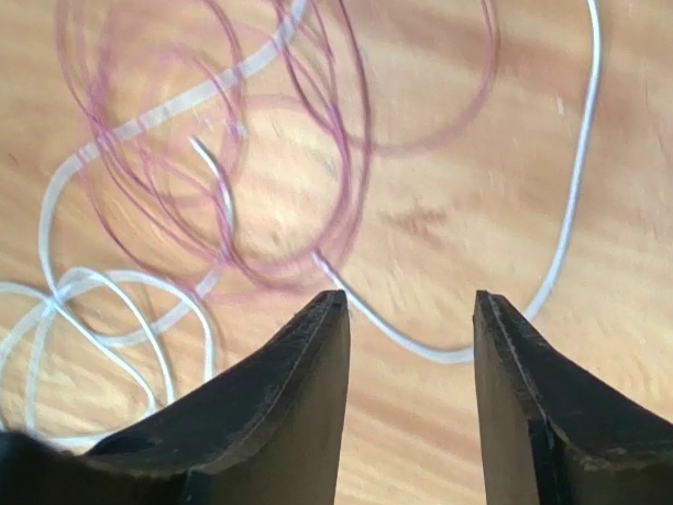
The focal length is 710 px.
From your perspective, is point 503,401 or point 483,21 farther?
point 483,21

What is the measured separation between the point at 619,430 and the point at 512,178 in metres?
0.172

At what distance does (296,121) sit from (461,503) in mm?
160

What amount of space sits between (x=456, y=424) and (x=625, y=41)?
150 millimetres

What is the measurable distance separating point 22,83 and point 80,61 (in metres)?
0.028

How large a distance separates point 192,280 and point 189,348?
29mm

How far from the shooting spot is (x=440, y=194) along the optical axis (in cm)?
24.6

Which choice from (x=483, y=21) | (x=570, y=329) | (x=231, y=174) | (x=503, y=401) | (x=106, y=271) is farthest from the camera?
(x=106, y=271)

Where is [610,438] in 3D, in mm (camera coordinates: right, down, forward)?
(28, 19, 71)

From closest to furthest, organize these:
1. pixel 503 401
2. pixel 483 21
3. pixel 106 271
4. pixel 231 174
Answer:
pixel 503 401, pixel 483 21, pixel 231 174, pixel 106 271

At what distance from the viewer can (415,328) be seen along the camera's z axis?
0.864 ft

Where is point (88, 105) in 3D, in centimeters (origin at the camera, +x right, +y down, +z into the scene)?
(-9.3, -5.6, 27.7)

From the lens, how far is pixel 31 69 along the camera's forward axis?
0.280 meters

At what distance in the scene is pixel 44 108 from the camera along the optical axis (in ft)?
0.928

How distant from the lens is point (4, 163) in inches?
11.62

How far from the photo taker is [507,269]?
0.809 feet

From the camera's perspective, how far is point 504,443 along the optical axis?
98mm

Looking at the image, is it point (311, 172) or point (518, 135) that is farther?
point (311, 172)

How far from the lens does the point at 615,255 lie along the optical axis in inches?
9.20

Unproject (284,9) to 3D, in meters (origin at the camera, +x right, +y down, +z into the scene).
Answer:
(-0.017, -0.084, 0.244)

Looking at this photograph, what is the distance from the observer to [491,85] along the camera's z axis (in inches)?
9.06

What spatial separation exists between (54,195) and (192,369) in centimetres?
8.8

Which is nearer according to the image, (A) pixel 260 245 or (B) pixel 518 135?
(B) pixel 518 135
